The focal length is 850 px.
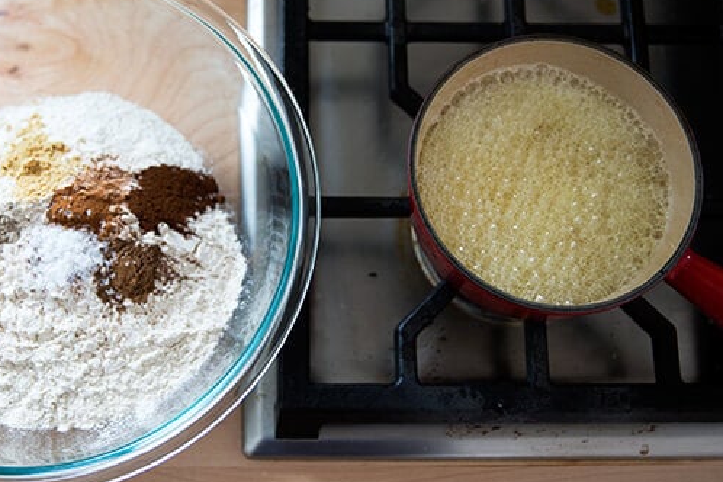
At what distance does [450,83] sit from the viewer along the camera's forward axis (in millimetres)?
570

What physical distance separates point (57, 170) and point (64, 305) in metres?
0.10

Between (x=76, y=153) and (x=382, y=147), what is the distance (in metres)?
0.24

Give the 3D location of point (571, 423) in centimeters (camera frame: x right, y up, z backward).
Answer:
(15, -13, -64)

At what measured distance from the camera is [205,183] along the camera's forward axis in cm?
64

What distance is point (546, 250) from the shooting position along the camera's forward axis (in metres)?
0.58

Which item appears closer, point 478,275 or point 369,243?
point 478,275

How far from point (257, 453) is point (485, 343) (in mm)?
194

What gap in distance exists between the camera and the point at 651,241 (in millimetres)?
587

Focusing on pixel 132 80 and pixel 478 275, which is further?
pixel 132 80

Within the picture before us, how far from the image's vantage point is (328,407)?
607mm

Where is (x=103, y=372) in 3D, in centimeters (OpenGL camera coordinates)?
(-18, -9, -59)

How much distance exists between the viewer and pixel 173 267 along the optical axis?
0.60m

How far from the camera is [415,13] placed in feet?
2.36

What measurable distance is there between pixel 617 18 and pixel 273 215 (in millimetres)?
342

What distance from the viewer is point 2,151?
1.99ft

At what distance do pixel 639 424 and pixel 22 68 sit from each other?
565 millimetres

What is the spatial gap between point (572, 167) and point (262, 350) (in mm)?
251

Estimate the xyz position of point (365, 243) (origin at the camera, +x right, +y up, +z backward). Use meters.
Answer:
(0.00, 0.00, -0.68)

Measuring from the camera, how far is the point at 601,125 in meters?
0.60
